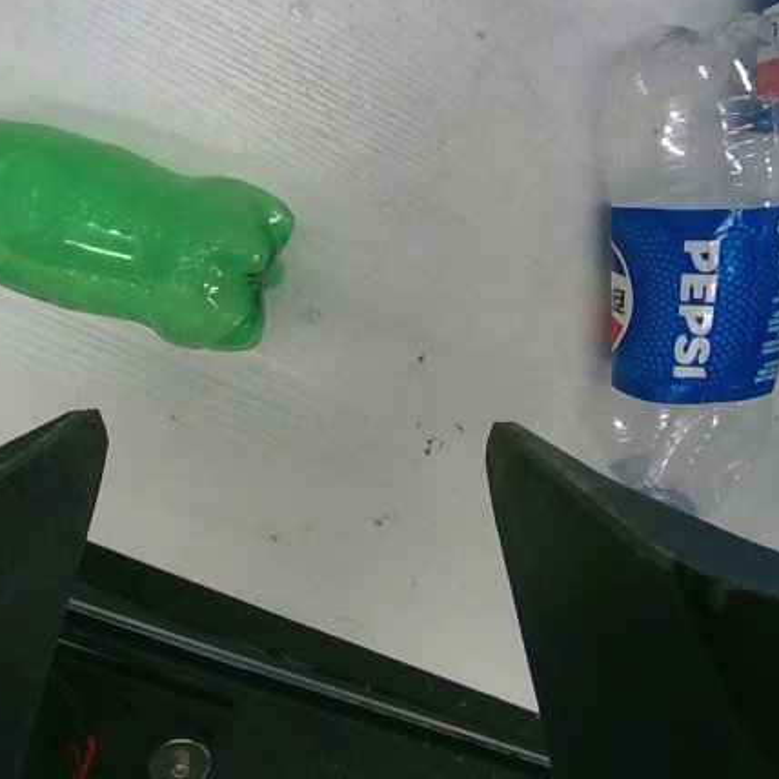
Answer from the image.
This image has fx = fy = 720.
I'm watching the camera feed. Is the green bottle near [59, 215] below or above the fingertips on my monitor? above
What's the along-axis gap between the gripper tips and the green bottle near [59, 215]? 92 mm
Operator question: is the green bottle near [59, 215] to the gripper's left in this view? yep
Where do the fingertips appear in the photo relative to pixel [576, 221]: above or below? below
